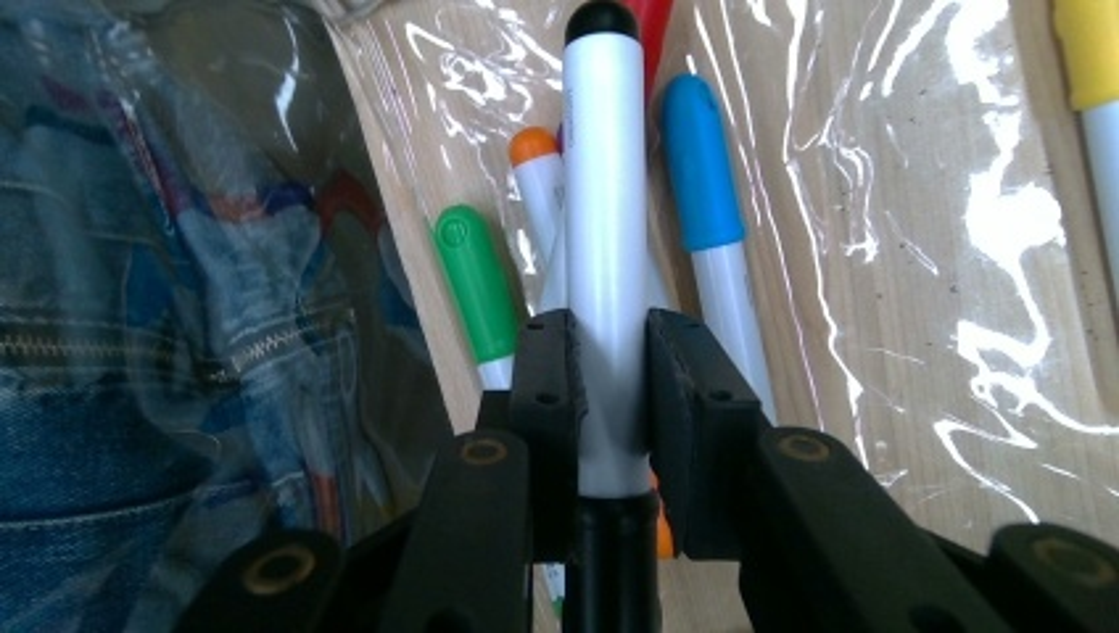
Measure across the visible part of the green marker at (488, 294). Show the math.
Real size ≈ 1.7 cm
Edges: (456, 305), (509, 288)
Size in pixels = √((509 − 456)² + (305 − 288)²) = 56 px
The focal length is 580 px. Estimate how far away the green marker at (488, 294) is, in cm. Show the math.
Distance = focal length × real size ÷ size in pixels = 580 × 1.7 ÷ 56 = 17.6 cm
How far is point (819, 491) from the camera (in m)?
0.064
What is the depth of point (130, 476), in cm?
18.5
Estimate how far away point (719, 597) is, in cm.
18.9
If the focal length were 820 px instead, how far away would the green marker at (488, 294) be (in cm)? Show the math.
Distance = focal length × real size ÷ size in pixels = 820 × 1.7 ÷ 56 = 24.9 cm
